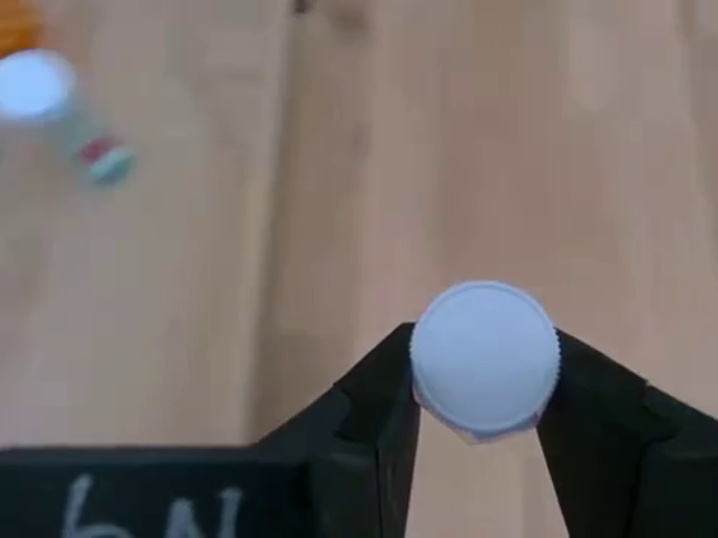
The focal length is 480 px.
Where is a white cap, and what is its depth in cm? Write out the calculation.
Location: (483, 342)
Opposite edges: (476, 283), (495, 435)
Span in pixels = sqrt((495 - 476)^2 + (435 - 283)^2) = 153 px
Real span ≈ 2.6 cm
Distance = focal length * real span / span in pixels = 480 * 2.6 / 153 = 8.2 cm
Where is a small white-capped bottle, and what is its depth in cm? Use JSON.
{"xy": [26, 90], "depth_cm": 17.1}
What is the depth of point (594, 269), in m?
0.31
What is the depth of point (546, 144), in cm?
32.9
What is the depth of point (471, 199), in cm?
30.7
